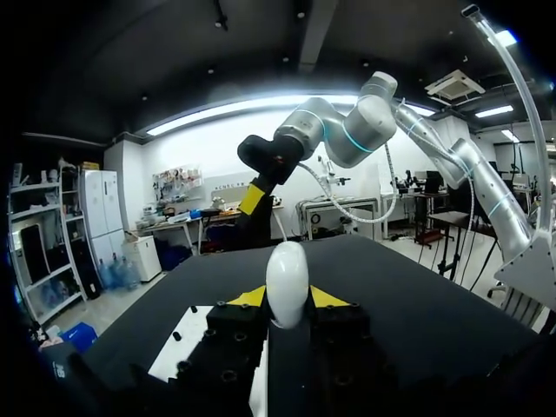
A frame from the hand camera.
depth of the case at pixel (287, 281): 0.3 feet.
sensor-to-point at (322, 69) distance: 7.8 feet.
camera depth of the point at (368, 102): 1.0 feet.
